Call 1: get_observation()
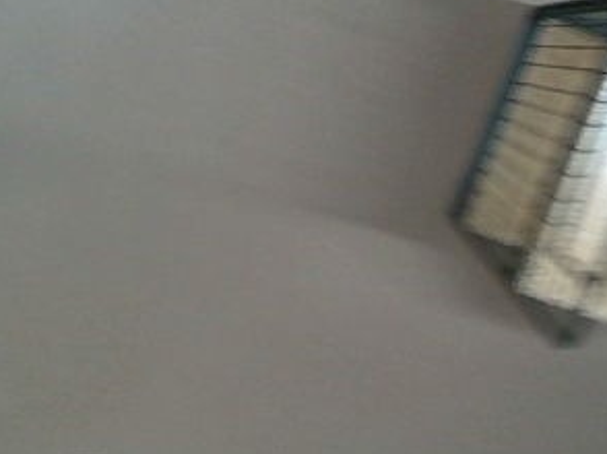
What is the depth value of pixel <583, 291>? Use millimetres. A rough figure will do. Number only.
409
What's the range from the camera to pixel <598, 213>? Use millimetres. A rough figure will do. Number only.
400
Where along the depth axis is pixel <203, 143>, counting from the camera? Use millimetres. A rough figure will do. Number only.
555
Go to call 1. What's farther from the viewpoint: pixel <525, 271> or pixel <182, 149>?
pixel <182, 149>
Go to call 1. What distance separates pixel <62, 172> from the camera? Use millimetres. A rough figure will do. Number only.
561
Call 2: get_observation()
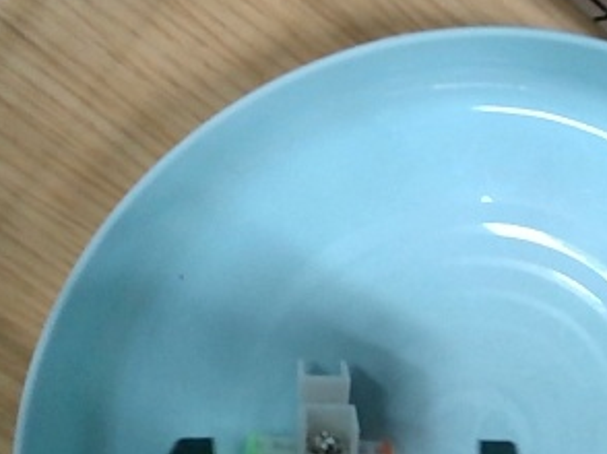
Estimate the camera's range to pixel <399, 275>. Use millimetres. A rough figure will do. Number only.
169
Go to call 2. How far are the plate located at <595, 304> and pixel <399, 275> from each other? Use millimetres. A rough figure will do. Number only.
44
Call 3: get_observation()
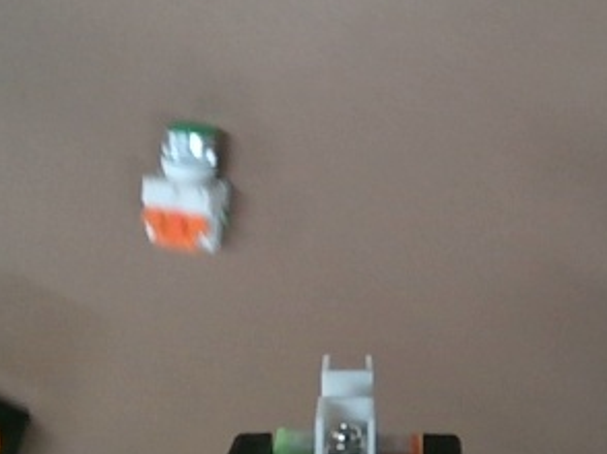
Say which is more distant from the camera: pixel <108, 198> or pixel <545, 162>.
pixel <108, 198>
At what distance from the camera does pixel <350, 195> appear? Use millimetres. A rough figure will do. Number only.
429
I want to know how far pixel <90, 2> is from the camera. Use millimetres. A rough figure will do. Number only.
437
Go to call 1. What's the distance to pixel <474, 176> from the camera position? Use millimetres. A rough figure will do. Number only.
556
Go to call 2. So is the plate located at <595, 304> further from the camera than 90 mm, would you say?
yes
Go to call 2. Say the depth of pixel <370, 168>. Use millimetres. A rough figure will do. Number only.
162
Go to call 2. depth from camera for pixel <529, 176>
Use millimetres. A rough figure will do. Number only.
162
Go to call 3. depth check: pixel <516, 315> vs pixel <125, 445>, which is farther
pixel <125, 445>
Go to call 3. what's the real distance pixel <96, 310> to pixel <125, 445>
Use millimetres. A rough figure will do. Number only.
87
